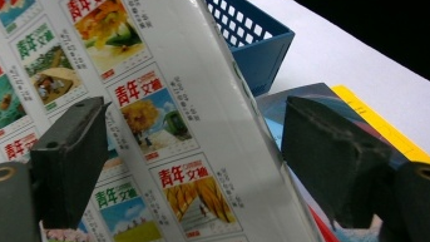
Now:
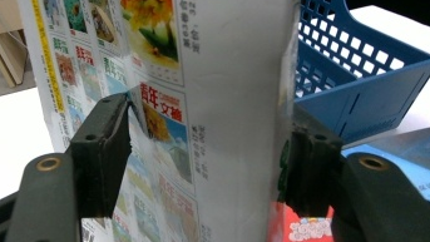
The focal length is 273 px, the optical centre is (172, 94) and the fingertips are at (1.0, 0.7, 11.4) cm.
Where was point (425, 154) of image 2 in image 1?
[280, 112]
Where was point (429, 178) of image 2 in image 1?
[279, 131]
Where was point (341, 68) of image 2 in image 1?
[230, 40]
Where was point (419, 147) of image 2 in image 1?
[276, 106]
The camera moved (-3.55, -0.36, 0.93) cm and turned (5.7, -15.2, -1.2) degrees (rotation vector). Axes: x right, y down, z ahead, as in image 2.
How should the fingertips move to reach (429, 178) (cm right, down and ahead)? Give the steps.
In image 1: (279, 131)
Lens distortion: small
Corrected for the turn = (279, 131) rotated by (-5.7, 15.2, 1.2) degrees = (377, 171)
Disparity in x = 377 − 429 = -52 px
Pixels from centre = 377 − 172 = 205 px
Depth = (focal length × move right − pixels from centre × move ahead) / disparity = (273 × (-3.55) − 205 × 0.93) / (-52) = (-969.15 − 190.65) / (-52) = -1159.8 / (-52) = 22.3 cm
Right of the camera ≈ 21.2 cm
Down from the camera ≈ 7.0 cm
Offset = (right, down, depth) − fingertips = (21.2, 7.0, 22.3) − (1.0, 0.7, 11.4) = (20.2, 6.3, 10.9) cm
Between the fingers? no
